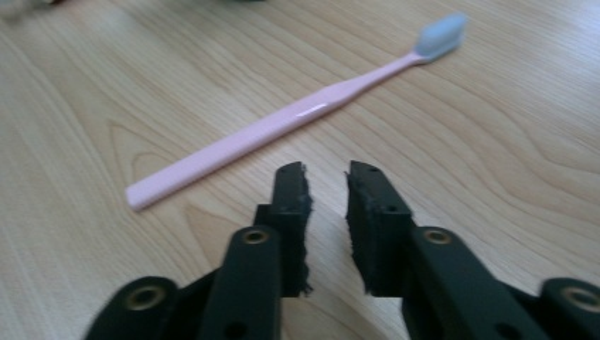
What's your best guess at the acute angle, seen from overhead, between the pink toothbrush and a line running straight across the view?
29 degrees
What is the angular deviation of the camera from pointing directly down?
27 degrees
